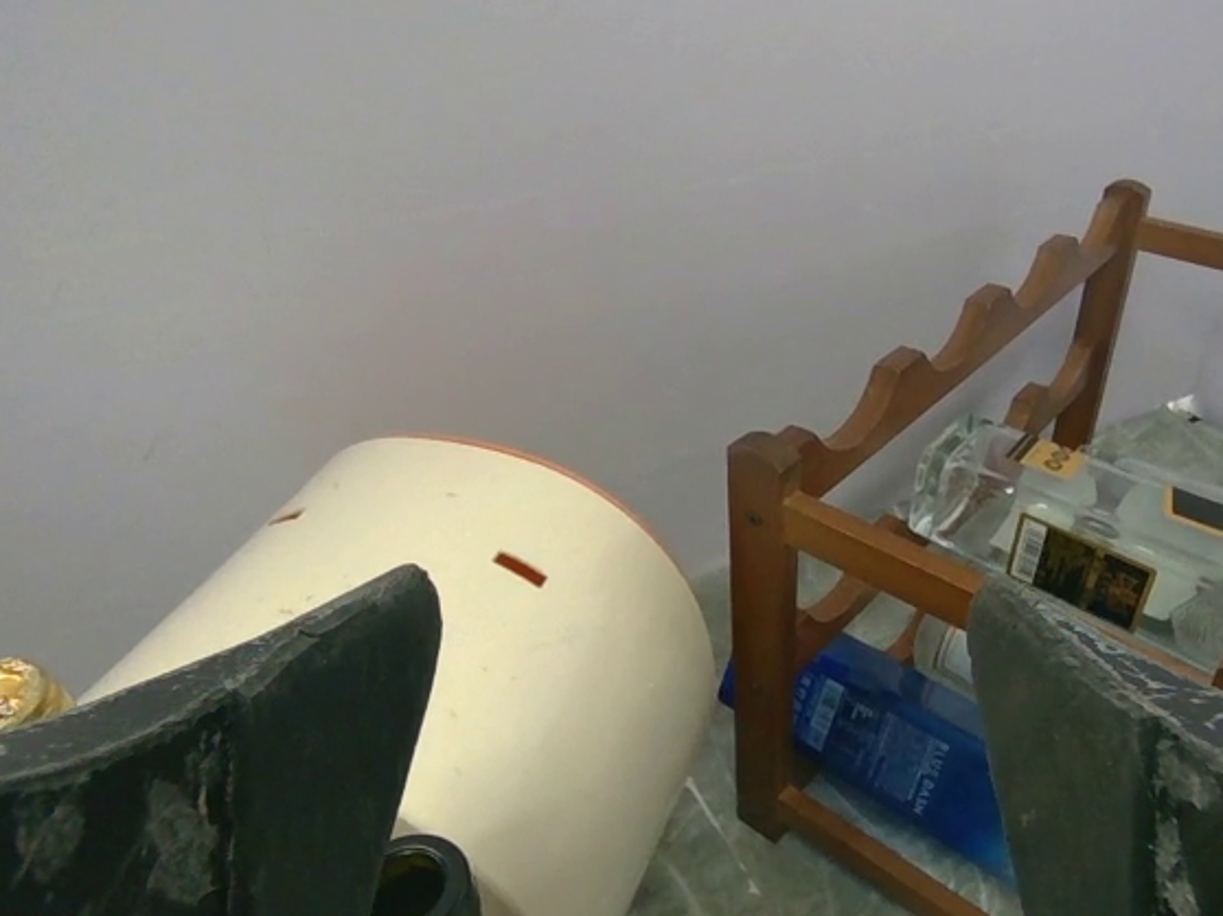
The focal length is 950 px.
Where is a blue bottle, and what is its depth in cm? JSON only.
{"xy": [908, 737], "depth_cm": 49.6}
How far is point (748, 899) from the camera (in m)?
0.519
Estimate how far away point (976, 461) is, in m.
0.520
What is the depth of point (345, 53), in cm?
45.9
